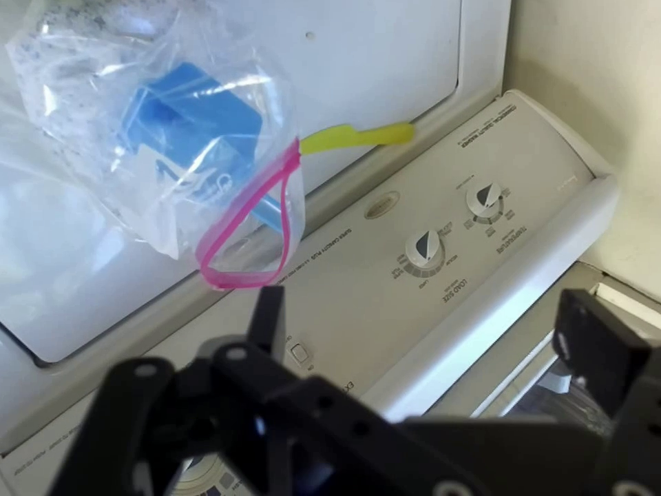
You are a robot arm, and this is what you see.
Is the spot at pixel 52,148 nearer than 17 cm to the camera or not? Return a boolean.
False
What's the distance to the spot at pixel 364,329 from the camera position?
47.4 cm.
Relative to the spot at pixel 285,397, how far back does the spot at pixel 475,259 sit?
43.6 cm.
For the log: distance between the spot at pixel 364,329 and the spot at pixel 131,431?
39.4 cm.
is the spot at pixel 23,73 nearer to camera compared to the spot at pixel 440,413
Return a boolean.
True
Please tell me the depth of the spot at pixel 131,431 as seen from the camera.
8.8 cm.
